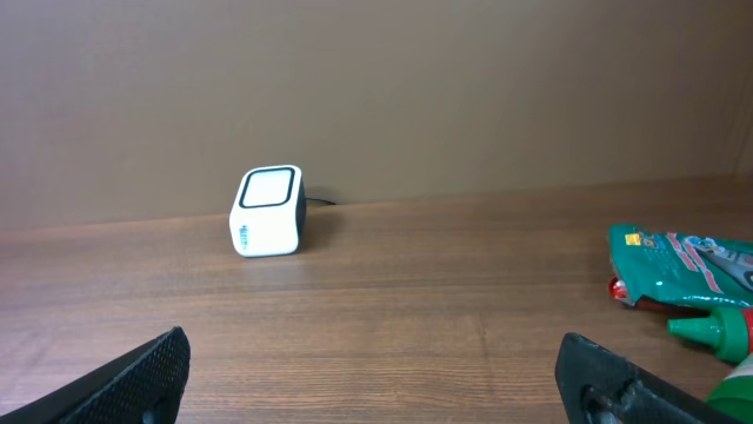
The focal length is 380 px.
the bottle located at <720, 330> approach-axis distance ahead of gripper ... 0.158 m
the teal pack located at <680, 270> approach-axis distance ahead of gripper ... 0.216 m
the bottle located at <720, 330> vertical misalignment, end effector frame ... Down: 0.134 m
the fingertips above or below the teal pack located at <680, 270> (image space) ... Below
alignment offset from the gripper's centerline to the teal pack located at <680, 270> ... Right: 0.274 m / down: 0.117 m
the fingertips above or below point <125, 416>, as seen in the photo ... Above
